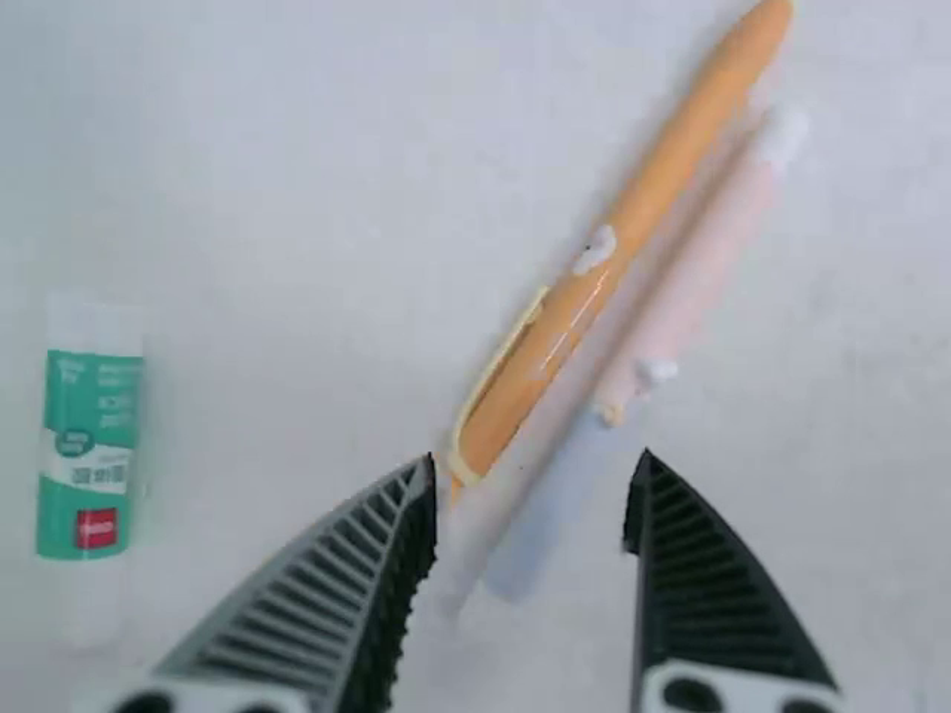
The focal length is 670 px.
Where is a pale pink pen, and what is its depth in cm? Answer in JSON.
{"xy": [642, 363], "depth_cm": 16.4}
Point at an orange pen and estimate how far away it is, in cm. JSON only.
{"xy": [556, 323], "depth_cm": 16.0}
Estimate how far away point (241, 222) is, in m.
0.176
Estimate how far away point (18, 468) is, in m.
0.184
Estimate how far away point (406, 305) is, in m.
0.171
